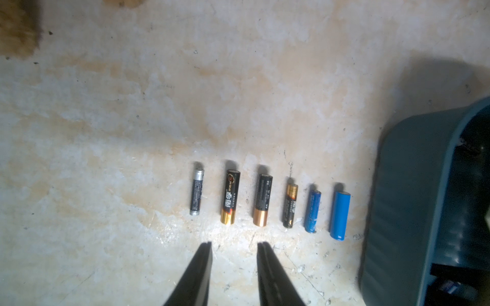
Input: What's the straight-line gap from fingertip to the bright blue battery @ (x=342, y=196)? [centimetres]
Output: The bright blue battery @ (x=342, y=196) is 13.8 centimetres away.
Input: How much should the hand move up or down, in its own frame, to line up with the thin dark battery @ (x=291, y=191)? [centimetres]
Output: The TCP, moving up or down in the gripper's frame to center on the thin dark battery @ (x=291, y=191), needs to go 2.4 centimetres down.
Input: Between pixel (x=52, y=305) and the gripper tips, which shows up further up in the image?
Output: The gripper tips are further up in the image.
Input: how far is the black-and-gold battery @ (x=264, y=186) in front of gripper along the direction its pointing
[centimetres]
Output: That'd be 7.2 centimetres.
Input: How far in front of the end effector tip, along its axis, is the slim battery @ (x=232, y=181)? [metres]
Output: About 0.070 metres.
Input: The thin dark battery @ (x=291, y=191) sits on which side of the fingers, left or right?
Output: Right, as far as I can tell.
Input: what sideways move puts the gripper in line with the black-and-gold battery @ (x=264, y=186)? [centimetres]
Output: Just about 2.4 centimetres right.
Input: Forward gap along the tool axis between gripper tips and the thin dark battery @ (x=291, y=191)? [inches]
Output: 3.0 inches.
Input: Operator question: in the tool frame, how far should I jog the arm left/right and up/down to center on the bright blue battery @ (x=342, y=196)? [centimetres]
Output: Aligning the claw with the bright blue battery @ (x=342, y=196) in the end effector's frame takes 10.9 centimetres right and 3.2 centimetres down.
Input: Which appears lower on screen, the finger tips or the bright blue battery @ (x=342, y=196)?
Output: The finger tips are lower in the photo.
